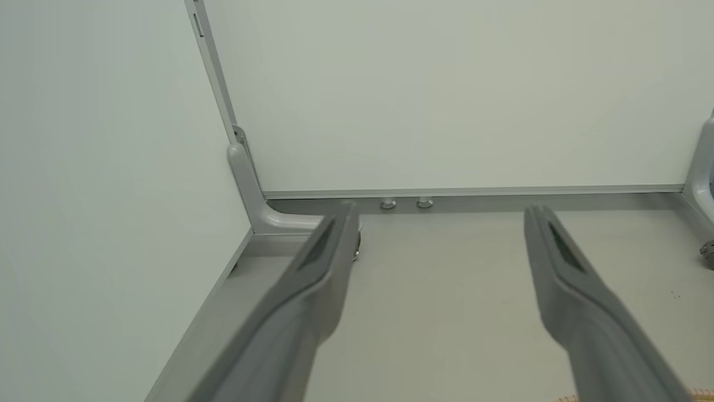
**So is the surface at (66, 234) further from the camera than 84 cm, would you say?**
No

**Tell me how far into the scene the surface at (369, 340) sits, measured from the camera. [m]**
I'd estimate 0.690 m.

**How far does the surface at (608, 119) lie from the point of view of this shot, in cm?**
About 74.0 cm.

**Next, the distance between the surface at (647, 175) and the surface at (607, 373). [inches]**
36.7 in

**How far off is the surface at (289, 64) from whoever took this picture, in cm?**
About 78.3 cm.

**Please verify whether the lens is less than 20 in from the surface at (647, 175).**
No

